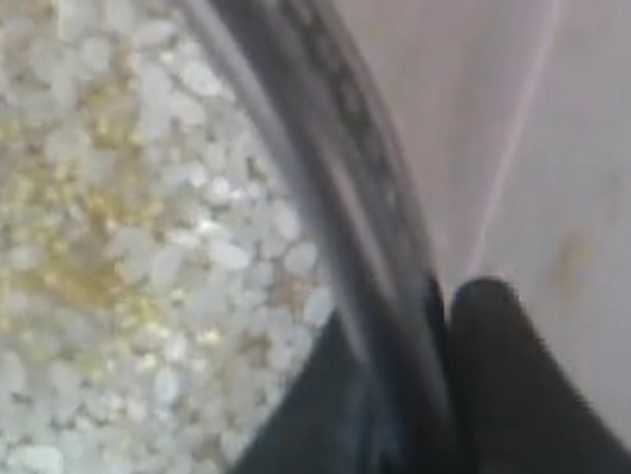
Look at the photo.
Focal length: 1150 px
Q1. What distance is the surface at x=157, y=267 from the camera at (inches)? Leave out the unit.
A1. 5.5

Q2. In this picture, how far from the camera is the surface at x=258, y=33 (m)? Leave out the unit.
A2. 0.079

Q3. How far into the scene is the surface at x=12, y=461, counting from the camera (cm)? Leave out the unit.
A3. 15.0

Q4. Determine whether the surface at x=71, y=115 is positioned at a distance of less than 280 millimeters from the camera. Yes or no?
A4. yes

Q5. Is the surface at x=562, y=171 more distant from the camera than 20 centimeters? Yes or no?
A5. no

